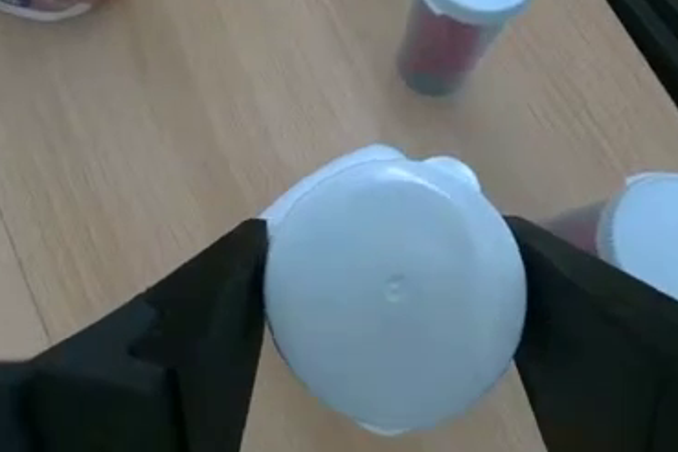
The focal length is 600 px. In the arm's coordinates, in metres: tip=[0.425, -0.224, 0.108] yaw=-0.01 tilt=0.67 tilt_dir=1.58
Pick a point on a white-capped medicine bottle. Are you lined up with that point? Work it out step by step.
White-capped medicine bottle: pixel (394, 291)
Where the gripper would land if it went straight down: (384, 246)
Error right in the image ≈ -0.001 m
Error up in the image ≈ -0.010 m
Image right, in the arm's axes = (cos(yaw), sin(yaw)) = (cos(-0.01), sin(-0.01)) = (1.000, -0.010)
Image up, in the arm's axes = (-sin(yaw), cos(yaw)) = (0.010, 1.000)
Move = error right × image right + error up × image up = -0.001 × (1.000, -0.010) + (-0.010) × (0.010, 1.000) = (-0.001, -0.010) m
Goal = tip + move = (0.425, -0.224) + (-0.001, -0.010) = (0.424, -0.234) m
Distance to move = √((-0.001)² + (-0.010)²) = 0.010 m
Lined up (within 0.02 m)? 0.010 < 0.02, so yes
